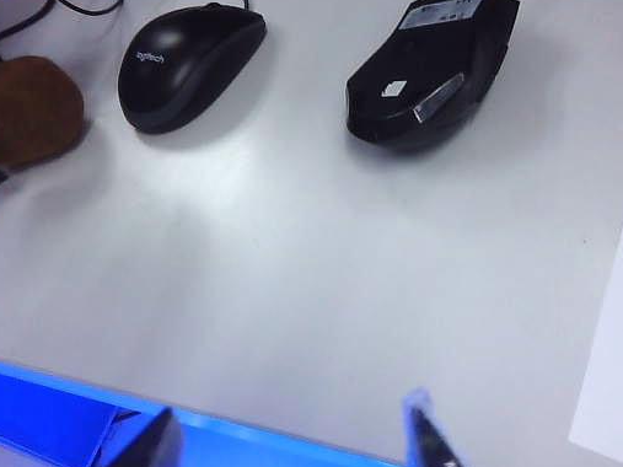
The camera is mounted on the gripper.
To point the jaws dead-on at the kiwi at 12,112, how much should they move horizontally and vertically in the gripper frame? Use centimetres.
left by 17.7, down by 3.9
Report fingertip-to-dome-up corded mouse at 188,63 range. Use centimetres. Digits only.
25.7
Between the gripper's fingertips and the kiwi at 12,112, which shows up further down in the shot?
the gripper's fingertips
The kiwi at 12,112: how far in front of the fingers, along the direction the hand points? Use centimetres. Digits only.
22.0
